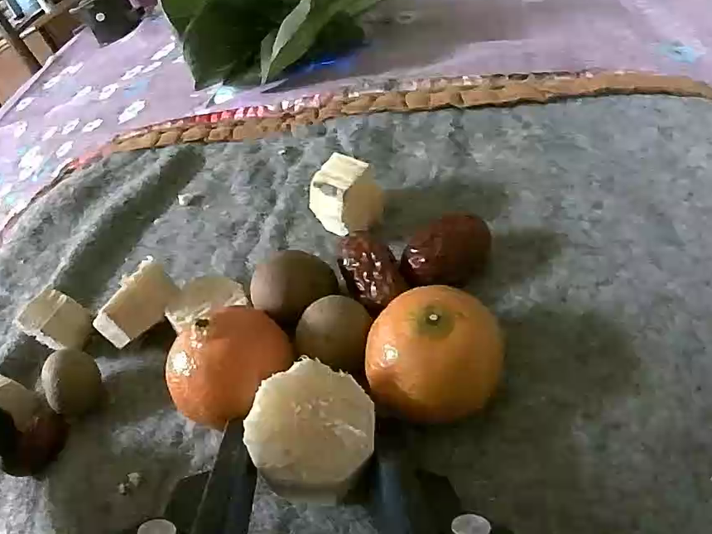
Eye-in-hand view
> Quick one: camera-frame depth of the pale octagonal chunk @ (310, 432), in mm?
The pale octagonal chunk @ (310, 432) sits about 102 mm away.
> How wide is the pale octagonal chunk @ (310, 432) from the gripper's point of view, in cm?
2.7 cm
